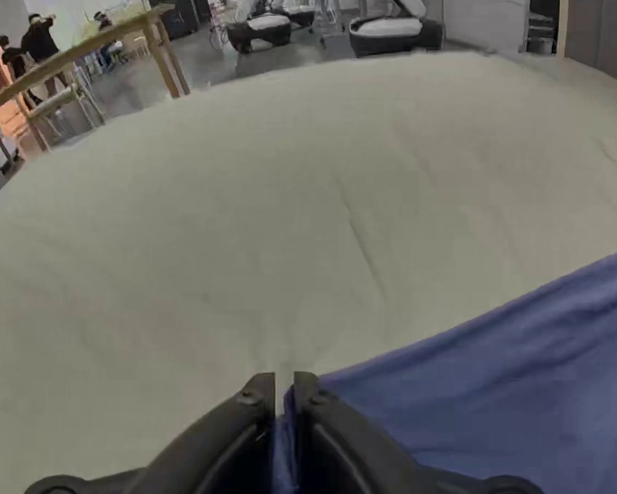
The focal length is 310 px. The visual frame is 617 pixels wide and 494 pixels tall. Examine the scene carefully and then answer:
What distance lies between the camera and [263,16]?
2.756m

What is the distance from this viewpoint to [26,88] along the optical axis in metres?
0.977

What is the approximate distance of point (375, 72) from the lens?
67.6 cm

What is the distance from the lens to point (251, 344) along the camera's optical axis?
0.789ft

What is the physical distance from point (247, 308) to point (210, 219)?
0.142 meters

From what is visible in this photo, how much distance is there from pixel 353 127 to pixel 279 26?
10.457 feet

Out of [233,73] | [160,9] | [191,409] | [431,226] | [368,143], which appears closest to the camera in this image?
[191,409]

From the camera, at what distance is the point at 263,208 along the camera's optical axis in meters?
0.358

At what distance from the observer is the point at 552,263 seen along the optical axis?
0.821ft

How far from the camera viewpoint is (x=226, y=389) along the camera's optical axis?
0.215 metres

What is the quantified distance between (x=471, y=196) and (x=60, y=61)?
1.731 meters

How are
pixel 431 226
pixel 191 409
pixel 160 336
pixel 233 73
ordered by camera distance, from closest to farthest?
1. pixel 191 409
2. pixel 160 336
3. pixel 431 226
4. pixel 233 73

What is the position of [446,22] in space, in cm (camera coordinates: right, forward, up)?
(143.3, 236.1, 220.1)

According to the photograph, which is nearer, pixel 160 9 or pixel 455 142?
pixel 455 142

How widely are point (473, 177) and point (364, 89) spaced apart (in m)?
0.358

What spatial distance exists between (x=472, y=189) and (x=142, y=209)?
1.431 ft

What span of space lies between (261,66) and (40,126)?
2.141 metres

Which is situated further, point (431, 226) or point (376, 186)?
point (376, 186)

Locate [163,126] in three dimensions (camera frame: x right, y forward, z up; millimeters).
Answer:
(-328, 620, 278)

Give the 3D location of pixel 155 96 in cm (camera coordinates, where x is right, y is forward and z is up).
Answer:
(-145.6, 251.9, 146.5)

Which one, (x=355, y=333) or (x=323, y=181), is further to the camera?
(x=323, y=181)

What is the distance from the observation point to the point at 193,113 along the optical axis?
0.638 meters

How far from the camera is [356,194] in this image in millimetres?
354
